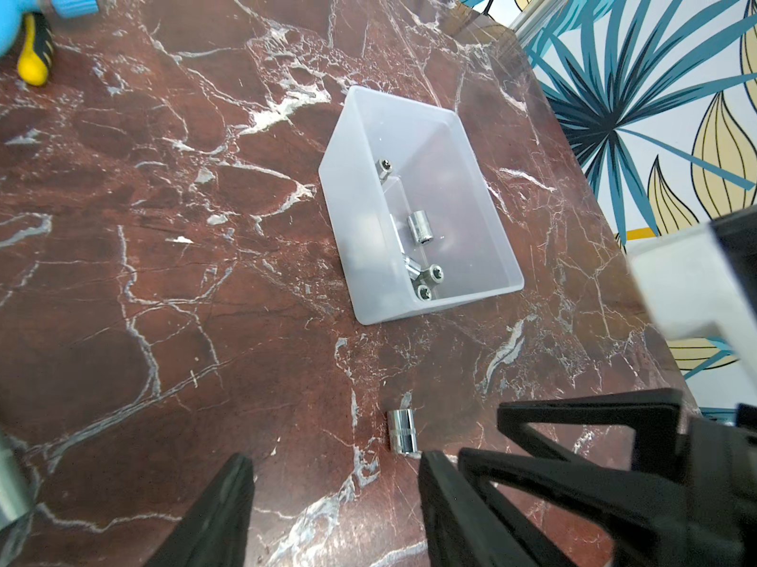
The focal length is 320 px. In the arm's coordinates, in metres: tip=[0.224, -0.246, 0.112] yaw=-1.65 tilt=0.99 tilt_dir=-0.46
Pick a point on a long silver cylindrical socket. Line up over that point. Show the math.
Long silver cylindrical socket: at (401, 426)
Going straight down, the gripper lands at: (245, 451)
Offset right in the image ≈ 0.097 m
Offset up in the image ≈ 0.013 m
Image right, in the arm's axes = (cos(yaw), sin(yaw)) = (cos(-1.65), sin(-1.65)) = (-0.079, -0.997)
Image up, in the arm's axes = (-sin(yaw), cos(yaw)) = (0.997, -0.079)
Move = offset right * image right + offset up * image up = 0.097 * (-0.079, -0.997) + 0.013 * (0.997, -0.079) = (0.005, -0.098) m
New position = tip + move = (0.224, -0.246) + (0.005, -0.098) = (0.229, -0.344) m
Distance to move = sqrt(0.005^2 + (-0.098)^2) = 0.098 m
Lined up before the move (within 0.02 m)? 0.098 >= 0.02, so no
